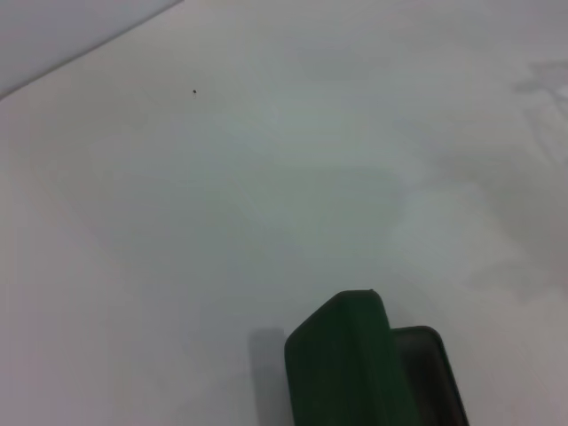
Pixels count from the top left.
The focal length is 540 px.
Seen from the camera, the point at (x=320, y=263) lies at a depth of 29.4 cm.
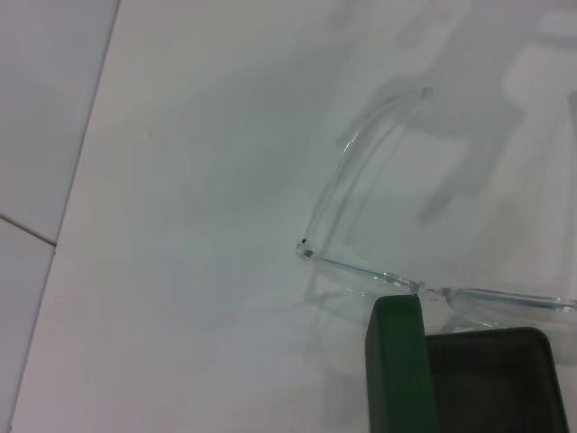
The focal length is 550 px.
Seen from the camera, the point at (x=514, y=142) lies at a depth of 31.4 cm.
